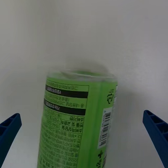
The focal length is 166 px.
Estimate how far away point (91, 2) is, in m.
0.173
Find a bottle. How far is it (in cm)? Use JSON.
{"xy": [77, 136], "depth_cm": 12.2}
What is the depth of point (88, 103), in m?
0.120
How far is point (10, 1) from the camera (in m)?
0.185
